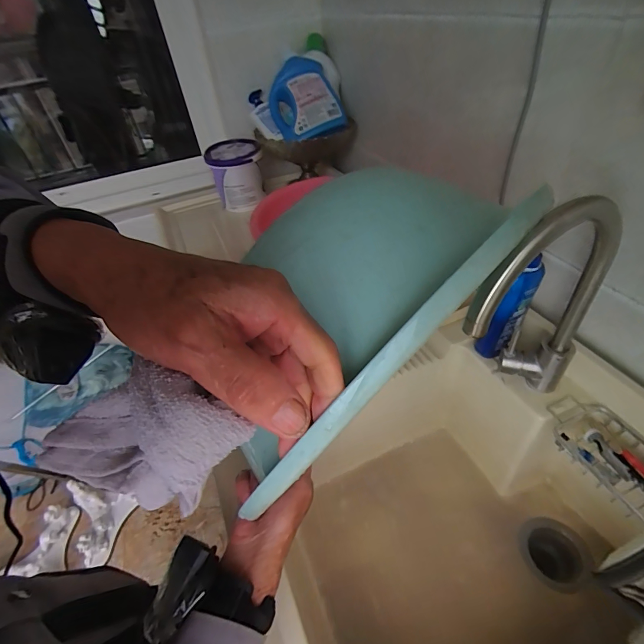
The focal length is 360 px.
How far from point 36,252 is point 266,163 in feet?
3.058

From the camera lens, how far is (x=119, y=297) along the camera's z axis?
158mm

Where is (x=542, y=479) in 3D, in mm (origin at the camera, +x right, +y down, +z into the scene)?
(414, 296, 684)

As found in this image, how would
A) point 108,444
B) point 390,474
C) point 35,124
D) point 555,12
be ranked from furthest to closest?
point 35,124 > point 390,474 > point 555,12 > point 108,444

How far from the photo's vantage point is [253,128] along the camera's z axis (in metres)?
1.023

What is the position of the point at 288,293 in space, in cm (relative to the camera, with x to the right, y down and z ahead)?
(-1.6, -1.3, 17.1)

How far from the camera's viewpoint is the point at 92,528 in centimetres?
120.4

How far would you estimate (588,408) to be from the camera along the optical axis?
54.7 centimetres

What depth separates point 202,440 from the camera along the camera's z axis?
147 mm

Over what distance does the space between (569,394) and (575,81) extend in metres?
0.440

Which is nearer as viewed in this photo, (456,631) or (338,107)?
(456,631)

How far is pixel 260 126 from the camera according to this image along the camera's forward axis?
0.979 m

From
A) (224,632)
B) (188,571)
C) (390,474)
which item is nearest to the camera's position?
(224,632)

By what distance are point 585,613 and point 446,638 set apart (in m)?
0.206

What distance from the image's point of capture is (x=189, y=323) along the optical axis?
149 mm

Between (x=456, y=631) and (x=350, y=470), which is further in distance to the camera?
(x=350, y=470)

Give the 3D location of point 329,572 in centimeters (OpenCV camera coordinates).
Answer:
(1.3, 41.4, 60.3)

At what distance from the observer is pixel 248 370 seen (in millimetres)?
148

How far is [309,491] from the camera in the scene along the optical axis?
388 millimetres

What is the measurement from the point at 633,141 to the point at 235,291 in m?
0.518

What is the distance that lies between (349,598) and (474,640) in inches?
7.32

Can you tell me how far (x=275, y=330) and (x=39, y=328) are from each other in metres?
0.138
